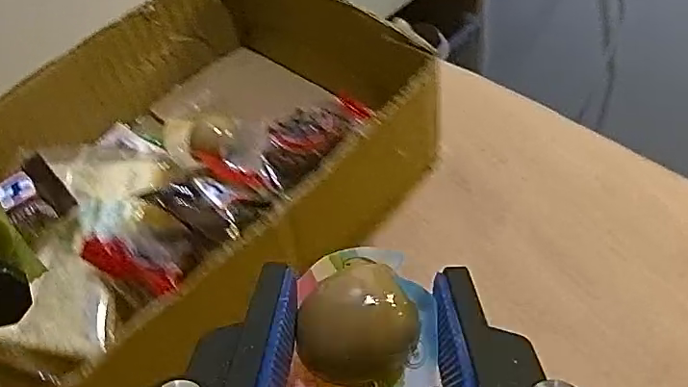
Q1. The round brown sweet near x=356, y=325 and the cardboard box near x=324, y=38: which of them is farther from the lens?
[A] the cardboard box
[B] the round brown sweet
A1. A

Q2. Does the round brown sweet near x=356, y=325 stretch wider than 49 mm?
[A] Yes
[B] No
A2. B

